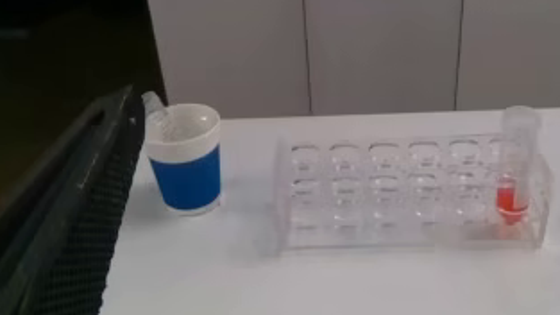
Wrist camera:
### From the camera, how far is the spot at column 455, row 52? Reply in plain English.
The depth is 1.47 metres.

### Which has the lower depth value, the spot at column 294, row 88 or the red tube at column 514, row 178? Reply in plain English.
The red tube at column 514, row 178 is nearer the lens.

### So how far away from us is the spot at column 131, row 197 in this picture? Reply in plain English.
That's 0.62 metres.

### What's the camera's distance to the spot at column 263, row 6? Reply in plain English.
Around 1.40 metres.

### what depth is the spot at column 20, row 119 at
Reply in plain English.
The spot at column 20, row 119 sits about 2.51 metres away.

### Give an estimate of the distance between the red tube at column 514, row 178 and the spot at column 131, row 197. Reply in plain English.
Approximately 0.38 metres.

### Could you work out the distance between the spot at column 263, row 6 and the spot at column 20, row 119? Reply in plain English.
That's roughly 1.55 metres.

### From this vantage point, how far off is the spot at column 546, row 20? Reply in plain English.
It's roughly 1.26 metres from the lens.

